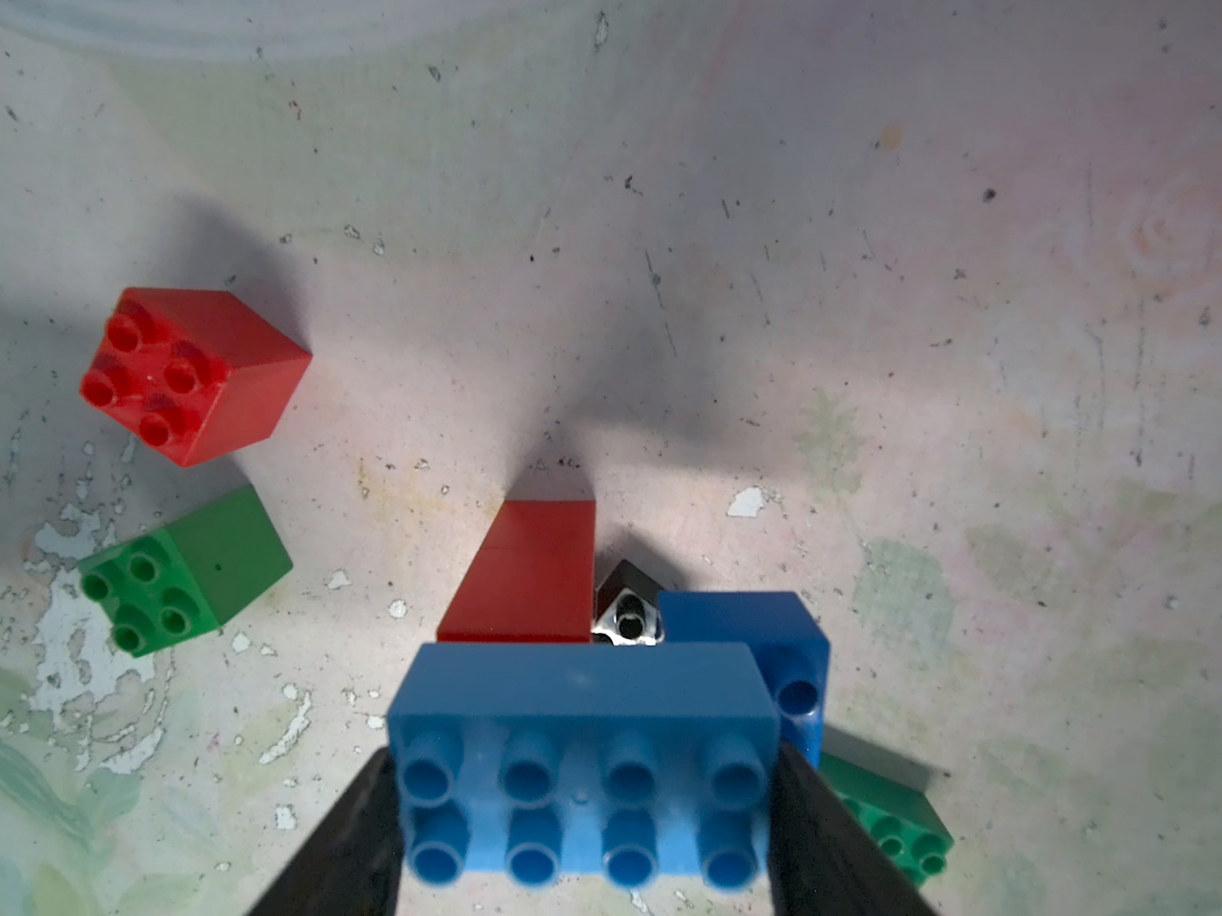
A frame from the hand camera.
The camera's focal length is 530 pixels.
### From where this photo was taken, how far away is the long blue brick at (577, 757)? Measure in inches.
Around 3.1 in

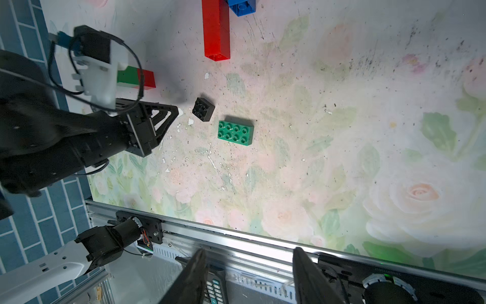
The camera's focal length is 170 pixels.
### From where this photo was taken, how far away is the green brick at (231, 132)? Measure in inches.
Around 12.4 in

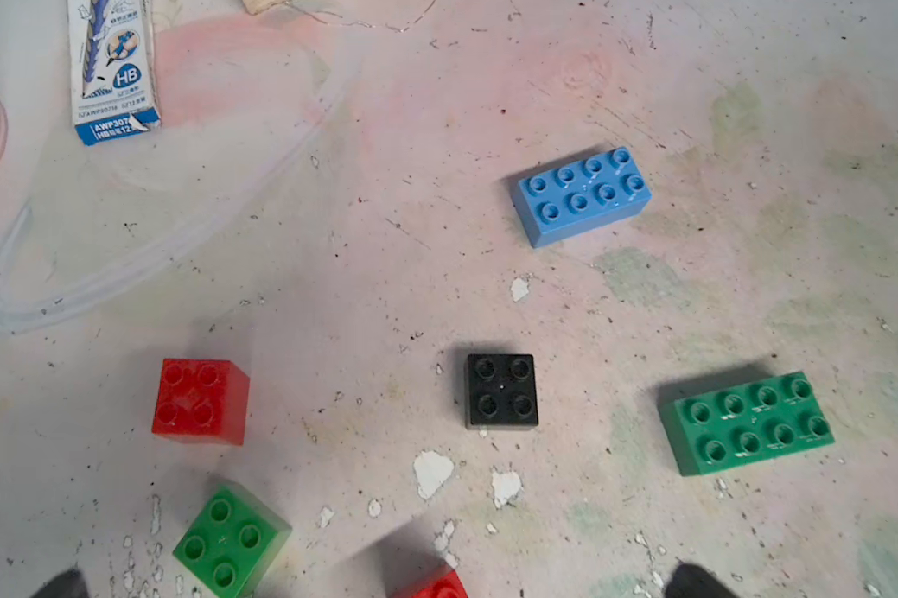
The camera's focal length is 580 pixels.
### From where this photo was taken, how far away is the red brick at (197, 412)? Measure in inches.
Around 10.1 in

